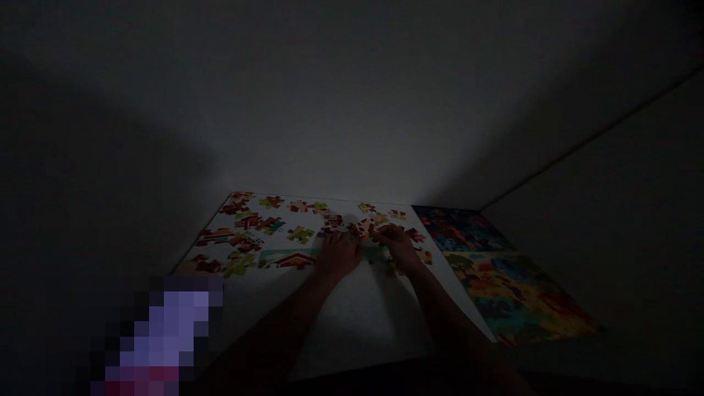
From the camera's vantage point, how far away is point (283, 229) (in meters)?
0.417

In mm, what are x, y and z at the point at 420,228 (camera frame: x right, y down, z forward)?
(224, 126, 536)

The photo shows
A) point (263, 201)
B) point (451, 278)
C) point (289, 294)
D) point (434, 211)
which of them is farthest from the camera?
point (434, 211)

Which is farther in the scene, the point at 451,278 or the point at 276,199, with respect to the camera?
the point at 276,199

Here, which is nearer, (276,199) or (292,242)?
(292,242)

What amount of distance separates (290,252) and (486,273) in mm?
507

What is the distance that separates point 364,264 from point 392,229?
0.389ft

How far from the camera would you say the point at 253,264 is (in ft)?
1.098

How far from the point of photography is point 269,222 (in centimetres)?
42.6

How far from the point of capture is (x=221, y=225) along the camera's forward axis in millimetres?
393

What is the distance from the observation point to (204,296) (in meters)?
0.287

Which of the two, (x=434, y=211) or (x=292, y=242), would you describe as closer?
(x=292, y=242)

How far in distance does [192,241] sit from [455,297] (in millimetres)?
571

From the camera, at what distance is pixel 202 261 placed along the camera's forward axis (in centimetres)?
32.1

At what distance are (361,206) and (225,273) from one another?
399 millimetres

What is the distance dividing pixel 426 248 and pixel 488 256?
0.209 m

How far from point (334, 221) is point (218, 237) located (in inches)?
10.45

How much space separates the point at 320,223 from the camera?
461 millimetres

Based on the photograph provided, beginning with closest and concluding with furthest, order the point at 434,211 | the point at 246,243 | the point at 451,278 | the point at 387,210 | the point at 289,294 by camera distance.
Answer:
the point at 289,294 → the point at 246,243 → the point at 451,278 → the point at 387,210 → the point at 434,211

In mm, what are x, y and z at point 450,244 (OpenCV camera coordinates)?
(301, 181, 510)

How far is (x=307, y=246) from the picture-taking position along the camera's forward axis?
39.4 cm

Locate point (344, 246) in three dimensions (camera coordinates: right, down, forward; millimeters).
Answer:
(-9, 141, 382)

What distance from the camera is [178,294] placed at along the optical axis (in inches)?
11.15
